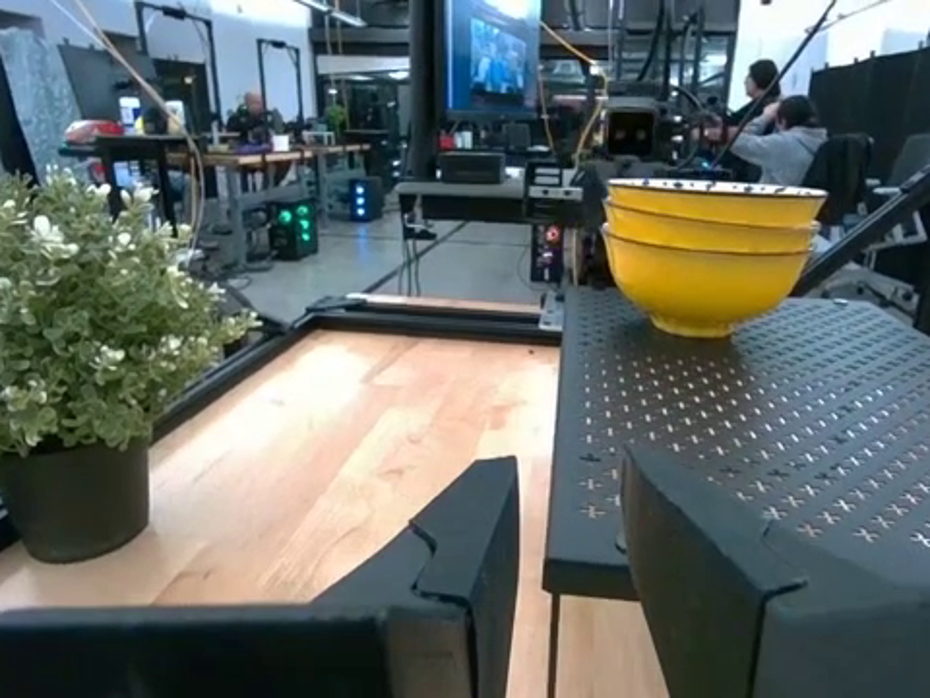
Q: Where would the potted plant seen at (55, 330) land, bottom or top, once the image is given a quarter-turn clockwise?
A: Top
Q: Sweeping sideways from the photo's centre, which direction gets you to the potted plant before you hit the edge, left or right?
A: Left
